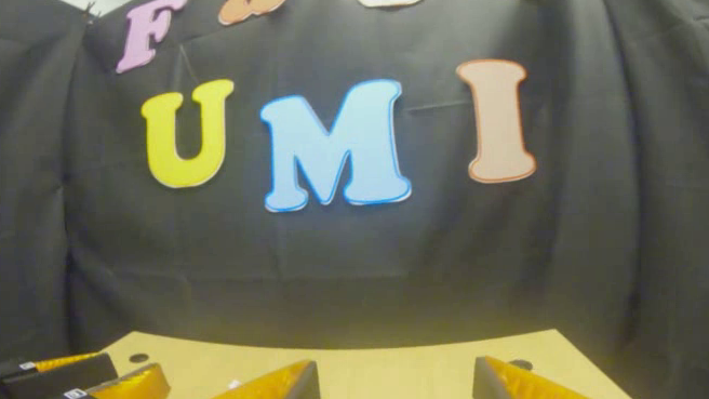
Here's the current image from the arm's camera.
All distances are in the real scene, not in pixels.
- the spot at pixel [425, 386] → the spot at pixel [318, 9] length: 41.2 in
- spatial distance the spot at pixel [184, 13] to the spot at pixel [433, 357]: 54.2 in
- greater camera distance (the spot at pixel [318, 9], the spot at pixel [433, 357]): The spot at pixel [318, 9]
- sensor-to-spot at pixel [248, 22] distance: 34.9 in
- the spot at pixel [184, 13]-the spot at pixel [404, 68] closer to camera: The spot at pixel [404, 68]
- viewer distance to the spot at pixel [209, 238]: 34.4 in
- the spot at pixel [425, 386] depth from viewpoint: 20.3 in
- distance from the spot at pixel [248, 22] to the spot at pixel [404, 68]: 20.6 in
